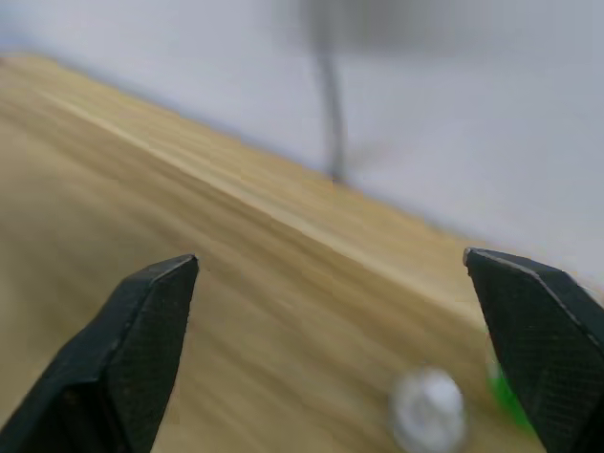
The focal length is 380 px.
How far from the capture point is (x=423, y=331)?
195 mm

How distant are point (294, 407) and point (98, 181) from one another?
8.59 inches

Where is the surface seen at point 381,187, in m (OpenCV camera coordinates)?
(0.056, -0.027, 0.262)

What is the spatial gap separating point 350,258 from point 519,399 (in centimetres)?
15.4

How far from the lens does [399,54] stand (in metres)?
0.192

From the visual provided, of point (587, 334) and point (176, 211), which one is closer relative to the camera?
point (587, 334)

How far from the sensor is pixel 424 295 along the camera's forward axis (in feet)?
0.689

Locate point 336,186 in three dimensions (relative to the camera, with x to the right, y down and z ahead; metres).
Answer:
(0.026, -0.029, 0.276)

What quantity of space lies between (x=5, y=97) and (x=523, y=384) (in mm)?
491

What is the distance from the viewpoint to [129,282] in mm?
77

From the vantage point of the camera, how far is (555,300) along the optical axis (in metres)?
0.067

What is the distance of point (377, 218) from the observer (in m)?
0.254

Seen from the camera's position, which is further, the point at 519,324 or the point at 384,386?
the point at 384,386

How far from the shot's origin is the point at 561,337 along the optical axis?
0.065 metres

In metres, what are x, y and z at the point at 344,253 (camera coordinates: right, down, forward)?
(0.026, 0.017, 0.232)

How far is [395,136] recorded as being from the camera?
22.7 cm

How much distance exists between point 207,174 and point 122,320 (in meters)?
0.229

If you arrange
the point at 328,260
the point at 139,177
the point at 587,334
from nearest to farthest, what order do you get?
the point at 587,334 < the point at 328,260 < the point at 139,177

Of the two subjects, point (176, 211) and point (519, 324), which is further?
point (176, 211)

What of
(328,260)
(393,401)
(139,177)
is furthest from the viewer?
(139,177)

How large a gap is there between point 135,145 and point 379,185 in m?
0.202

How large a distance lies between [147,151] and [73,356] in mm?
271

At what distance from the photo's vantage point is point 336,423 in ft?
0.540
